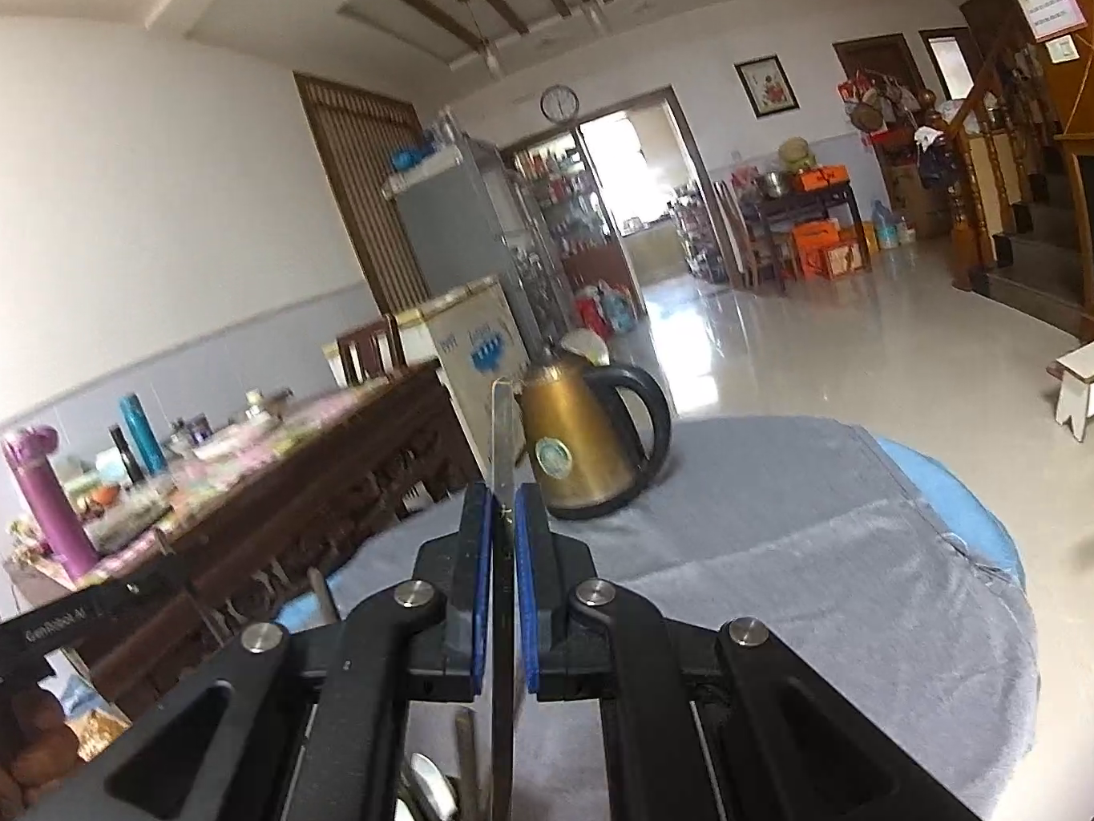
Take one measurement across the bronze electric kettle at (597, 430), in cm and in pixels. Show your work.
Physical size ≈ 19.7 cm
Opposite edges: (586, 360), (611, 511)
Size in the image = √((611 − 586)² + (511 − 360)²) = 153 px
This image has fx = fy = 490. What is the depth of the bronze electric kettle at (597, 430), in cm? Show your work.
Distance from the camera = focal length × physical size / size in the image = 490 × 19.7 / 153 = 63.1 cm
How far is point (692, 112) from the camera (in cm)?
386.5
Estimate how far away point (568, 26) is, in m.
3.42
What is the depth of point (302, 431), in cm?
85.9
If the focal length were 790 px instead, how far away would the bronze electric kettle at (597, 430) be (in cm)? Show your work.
Distance from the camera = focal length × physical size / size in the image = 790 × 19.7 / 153 = 101.7 cm
